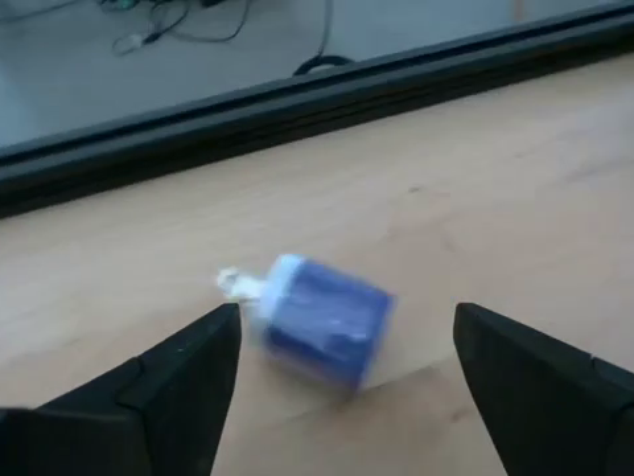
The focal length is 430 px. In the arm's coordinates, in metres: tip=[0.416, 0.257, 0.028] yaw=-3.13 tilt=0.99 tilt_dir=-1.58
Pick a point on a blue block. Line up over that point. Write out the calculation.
Blue block: at (324, 321)
Where the gripper would land: (344, 318)
Gap right in the image ≈ -0.005 m
Gap up in the image ≈ -0.001 m
Image right, in the arm's axes = (cos(yaw), sin(yaw)) = (cos(-3.13), sin(-3.13)) = (-1.000, -0.012)
Image up, in the arm's axes = (-sin(yaw), cos(yaw)) = (0.012, -1.000)
Move = gap right × image right + gap up × image up = -0.005 × (-1.000, -0.012) + (-0.001) × (0.012, -1.000) = (0.005, 0.001) m
Target = tip + move = (0.416, 0.257) + (0.005, 0.001) = (0.421, 0.258) m
Distance to move = √(0.005² + 0.001²) = 0.005 m
Lined up already (within 0.02 m)? 0.005 < 0.02, so yes
